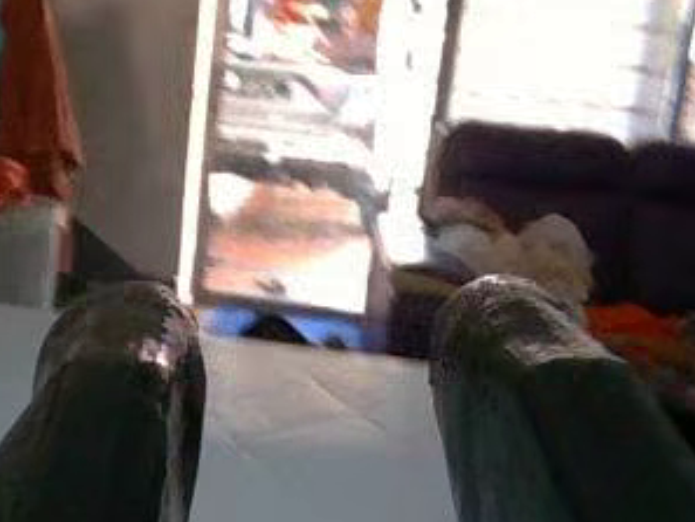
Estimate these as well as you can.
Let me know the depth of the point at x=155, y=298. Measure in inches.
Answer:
The depth is 3.6 inches.
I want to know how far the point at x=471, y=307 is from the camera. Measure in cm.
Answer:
It's roughly 9.7 centimeters from the lens.
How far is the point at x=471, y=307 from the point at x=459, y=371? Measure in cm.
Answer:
They're about 0.7 centimeters apart.
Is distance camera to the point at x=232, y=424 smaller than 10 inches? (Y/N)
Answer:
N
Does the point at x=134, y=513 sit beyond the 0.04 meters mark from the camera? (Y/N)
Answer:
Y
